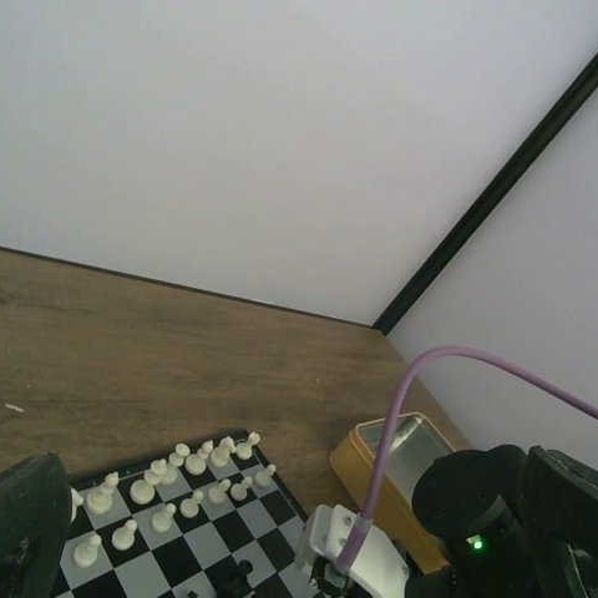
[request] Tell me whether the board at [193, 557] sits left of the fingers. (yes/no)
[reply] yes
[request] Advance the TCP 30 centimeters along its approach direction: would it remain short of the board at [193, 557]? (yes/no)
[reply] no
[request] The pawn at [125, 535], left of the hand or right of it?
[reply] left
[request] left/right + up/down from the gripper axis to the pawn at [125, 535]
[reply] 12.3 centimeters left; 23.3 centimeters down
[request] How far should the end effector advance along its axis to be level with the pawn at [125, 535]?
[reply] about 18.0 centimeters
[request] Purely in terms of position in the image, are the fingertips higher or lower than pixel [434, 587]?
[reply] higher
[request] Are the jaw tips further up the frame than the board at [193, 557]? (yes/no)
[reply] yes
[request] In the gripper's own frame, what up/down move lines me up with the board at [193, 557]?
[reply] 27.2 centimeters down
